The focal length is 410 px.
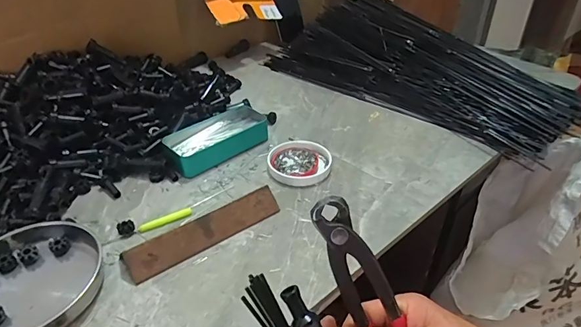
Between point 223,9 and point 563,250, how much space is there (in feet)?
2.852

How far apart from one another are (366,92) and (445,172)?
0.847 ft

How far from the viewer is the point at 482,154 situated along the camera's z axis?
624 mm

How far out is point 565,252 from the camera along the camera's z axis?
0.850 metres

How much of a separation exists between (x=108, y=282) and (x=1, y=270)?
0.118 m

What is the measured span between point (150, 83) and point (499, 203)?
751 mm

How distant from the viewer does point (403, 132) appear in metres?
0.677

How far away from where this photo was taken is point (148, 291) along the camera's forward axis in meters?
0.425

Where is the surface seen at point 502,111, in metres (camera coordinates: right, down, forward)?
(0.353, -0.087, 0.675)

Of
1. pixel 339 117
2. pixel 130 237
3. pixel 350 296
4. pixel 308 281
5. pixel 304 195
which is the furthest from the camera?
pixel 339 117

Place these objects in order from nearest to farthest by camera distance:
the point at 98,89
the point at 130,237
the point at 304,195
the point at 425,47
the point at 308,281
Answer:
the point at 308,281 → the point at 130,237 → the point at 304,195 → the point at 98,89 → the point at 425,47

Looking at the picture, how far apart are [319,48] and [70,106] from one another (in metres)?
0.495

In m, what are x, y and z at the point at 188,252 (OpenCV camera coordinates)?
(-0.113, 0.099, 0.459)

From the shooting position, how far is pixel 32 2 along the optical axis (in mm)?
687

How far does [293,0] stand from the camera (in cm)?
102.1

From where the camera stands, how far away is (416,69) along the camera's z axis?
0.786m

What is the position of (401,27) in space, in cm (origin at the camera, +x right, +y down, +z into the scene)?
(23.6, -29.0, 86.8)

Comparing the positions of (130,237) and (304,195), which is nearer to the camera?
(130,237)

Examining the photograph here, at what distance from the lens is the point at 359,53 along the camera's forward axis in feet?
2.724

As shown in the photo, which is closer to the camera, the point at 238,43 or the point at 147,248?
the point at 147,248

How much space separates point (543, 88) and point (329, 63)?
40.0cm

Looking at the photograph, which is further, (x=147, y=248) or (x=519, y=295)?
(x=519, y=295)

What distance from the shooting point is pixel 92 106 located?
64.0cm
